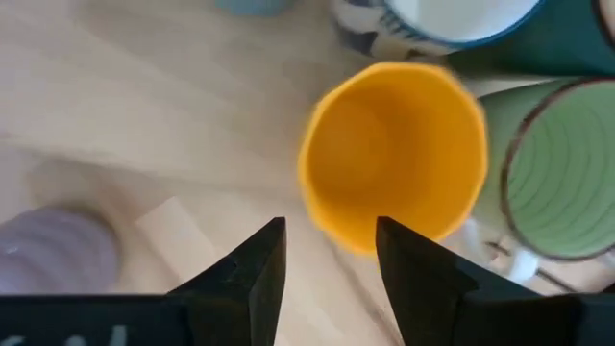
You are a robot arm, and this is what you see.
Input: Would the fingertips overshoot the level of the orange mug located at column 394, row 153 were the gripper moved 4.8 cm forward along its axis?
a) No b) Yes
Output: a)
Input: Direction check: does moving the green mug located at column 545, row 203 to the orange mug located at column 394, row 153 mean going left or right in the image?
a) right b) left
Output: b)
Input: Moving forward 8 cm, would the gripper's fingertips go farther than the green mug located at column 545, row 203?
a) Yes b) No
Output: a)
